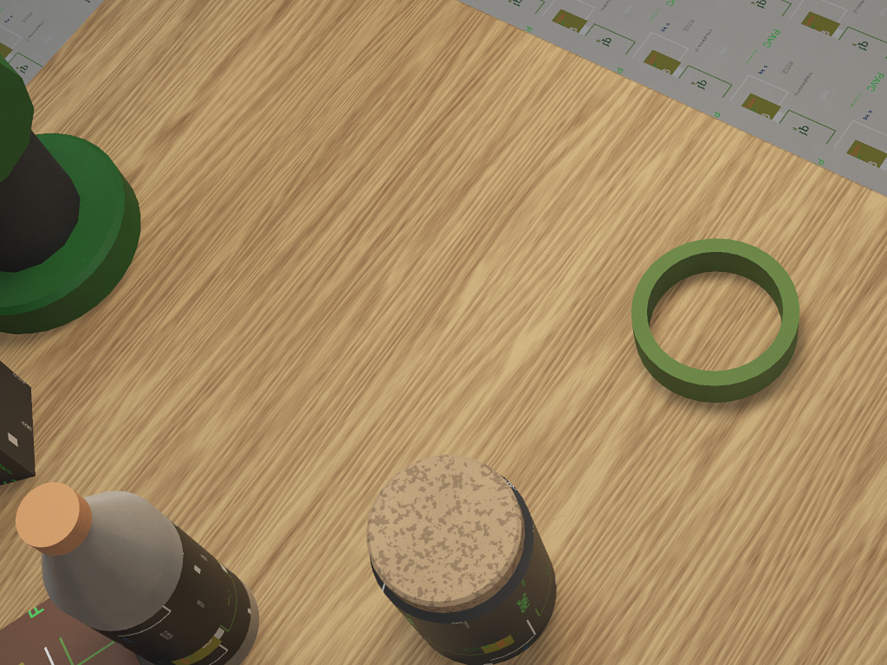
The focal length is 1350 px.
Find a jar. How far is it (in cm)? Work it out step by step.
Position in the image: (462, 559)
Edges: (388, 597), (535, 524)
Apparent size = sqrt((535 - 388)^2 + (597 - 524)^2) = 164 px
True size ≈ 7.9 cm
Depth = focal length * true size / apparent size = 1350 * 7.9 / 164 = 65.0 cm
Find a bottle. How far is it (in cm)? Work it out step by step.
Position in the image: (138, 577)
Edges: (101, 633), (169, 519)
Apparent size = sqrt((169 - 101)^2 + (633 - 519)^2) = 133 px
True size ≈ 6.3 cm
Depth = focal length * true size / apparent size = 1350 * 6.3 / 133 = 63.9 cm
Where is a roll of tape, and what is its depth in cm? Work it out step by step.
Position in the image: (715, 261)
Edges: (631, 320), (798, 320)
Apparent size = 798 - 631 = 167 px
True size ≈ 9.2 cm
Depth = focal length * true size / apparent size = 1350 * 9.2 / 167 = 74.4 cm
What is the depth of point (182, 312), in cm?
86.6
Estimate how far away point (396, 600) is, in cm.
65.0
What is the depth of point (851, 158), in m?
1.715
